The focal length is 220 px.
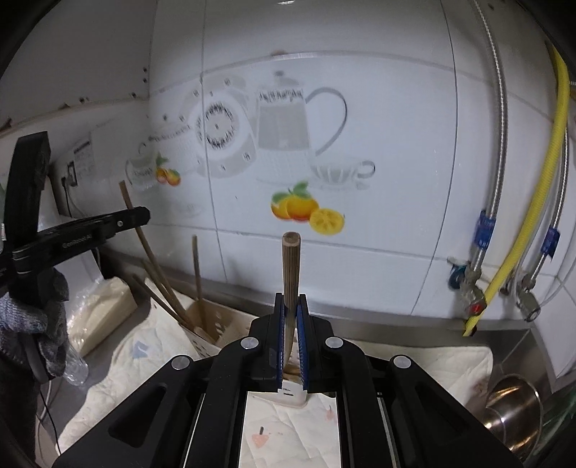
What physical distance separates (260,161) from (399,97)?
19.0 centimetres

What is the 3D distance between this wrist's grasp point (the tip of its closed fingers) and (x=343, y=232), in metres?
0.179

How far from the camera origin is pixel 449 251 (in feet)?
0.800

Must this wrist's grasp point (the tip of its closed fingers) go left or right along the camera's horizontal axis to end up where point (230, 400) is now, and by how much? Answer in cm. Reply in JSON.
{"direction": "left", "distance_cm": 1.7}

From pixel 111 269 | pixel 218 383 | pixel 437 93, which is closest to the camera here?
pixel 218 383

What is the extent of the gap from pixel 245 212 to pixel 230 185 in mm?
45

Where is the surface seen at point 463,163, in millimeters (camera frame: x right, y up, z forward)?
(208, 96, 188)

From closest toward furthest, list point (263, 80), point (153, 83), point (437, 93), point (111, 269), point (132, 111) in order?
1. point (437, 93)
2. point (263, 80)
3. point (153, 83)
4. point (132, 111)
5. point (111, 269)

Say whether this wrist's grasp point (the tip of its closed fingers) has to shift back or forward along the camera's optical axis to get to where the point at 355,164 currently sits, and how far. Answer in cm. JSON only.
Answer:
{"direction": "forward", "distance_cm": 10.9}

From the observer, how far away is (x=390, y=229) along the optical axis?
0.856 ft

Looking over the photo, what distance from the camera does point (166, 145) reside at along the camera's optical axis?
0.984ft

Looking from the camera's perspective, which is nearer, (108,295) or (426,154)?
(426,154)

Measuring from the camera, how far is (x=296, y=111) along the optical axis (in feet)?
0.745

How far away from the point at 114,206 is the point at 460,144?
67.9 cm

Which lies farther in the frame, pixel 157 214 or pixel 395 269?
pixel 157 214

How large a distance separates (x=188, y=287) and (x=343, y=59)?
1.477 ft

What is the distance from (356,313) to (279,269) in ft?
0.466

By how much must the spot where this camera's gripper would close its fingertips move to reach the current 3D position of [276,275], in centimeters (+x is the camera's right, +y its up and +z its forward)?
(-1.8, -1.3, 22.5)

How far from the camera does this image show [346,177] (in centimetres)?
24.9

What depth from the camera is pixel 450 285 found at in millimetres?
263

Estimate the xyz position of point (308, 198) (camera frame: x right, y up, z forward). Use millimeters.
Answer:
(27, 59, 278)

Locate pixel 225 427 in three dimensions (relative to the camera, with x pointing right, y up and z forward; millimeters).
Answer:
(-15, -46, 40)

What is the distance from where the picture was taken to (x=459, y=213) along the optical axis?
217 mm

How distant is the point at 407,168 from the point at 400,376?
23.3cm

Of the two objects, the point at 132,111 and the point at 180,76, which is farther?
the point at 132,111

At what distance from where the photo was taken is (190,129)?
275 millimetres

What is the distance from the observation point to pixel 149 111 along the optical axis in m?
0.276
